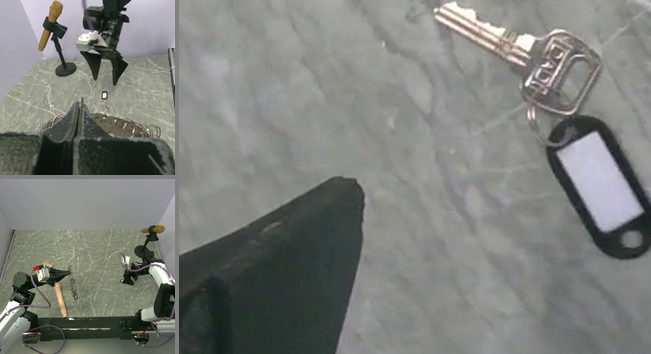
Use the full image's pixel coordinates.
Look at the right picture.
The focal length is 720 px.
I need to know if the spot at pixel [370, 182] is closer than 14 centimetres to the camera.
Nope.

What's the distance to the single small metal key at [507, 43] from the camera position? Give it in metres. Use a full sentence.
Along the camera's viewing axis, the single small metal key at [507, 43] is 0.219 metres out.

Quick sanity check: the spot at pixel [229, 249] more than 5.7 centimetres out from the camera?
Yep.

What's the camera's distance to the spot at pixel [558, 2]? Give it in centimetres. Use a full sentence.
Along the camera's viewing axis, the spot at pixel [558, 2] is 21.4 centimetres out.

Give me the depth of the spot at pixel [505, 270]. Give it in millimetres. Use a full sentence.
In this image, the depth of the spot at pixel [505, 270] is roughly 231 millimetres.

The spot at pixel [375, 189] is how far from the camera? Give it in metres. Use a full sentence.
In camera coordinates, the spot at pixel [375, 189] has a depth of 0.235 metres.

